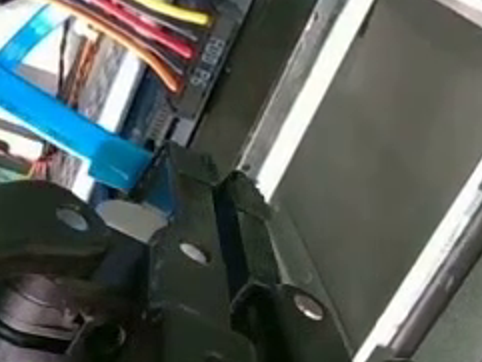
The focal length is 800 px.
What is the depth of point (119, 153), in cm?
15.1
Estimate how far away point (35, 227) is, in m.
0.105
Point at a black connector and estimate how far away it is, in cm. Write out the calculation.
Location: (207, 63)
Edges: (181, 117), (234, 7)
Apparent size = sqrt((234 - 181)^2 + (117 - 7)^2) = 122 px
True size ≈ 2.4 cm
Depth = focal length * true size / apparent size = 800 * 2.4 / 122 = 15.7 cm
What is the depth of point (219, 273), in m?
0.115
